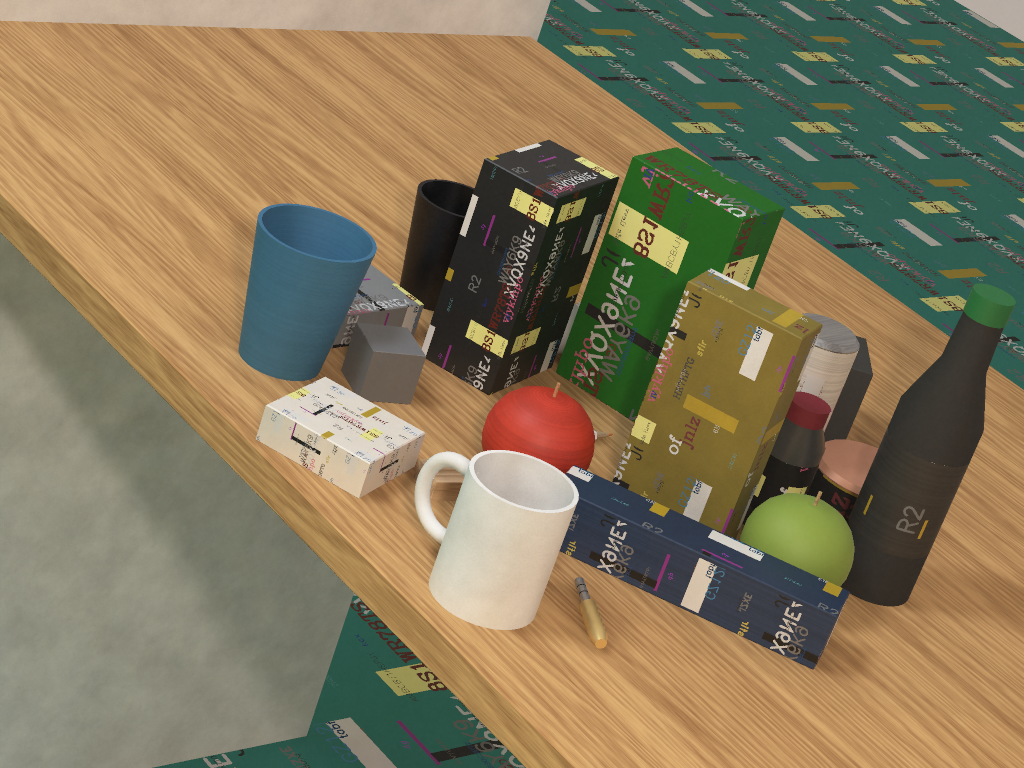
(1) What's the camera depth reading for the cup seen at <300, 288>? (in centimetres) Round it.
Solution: 169 cm
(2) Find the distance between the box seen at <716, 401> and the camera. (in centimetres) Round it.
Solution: 166 cm
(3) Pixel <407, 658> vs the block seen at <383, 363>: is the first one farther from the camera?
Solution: yes
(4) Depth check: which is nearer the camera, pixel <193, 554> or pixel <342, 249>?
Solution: pixel <342, 249>
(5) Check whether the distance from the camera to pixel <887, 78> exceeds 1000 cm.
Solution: no
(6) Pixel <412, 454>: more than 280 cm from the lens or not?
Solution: no
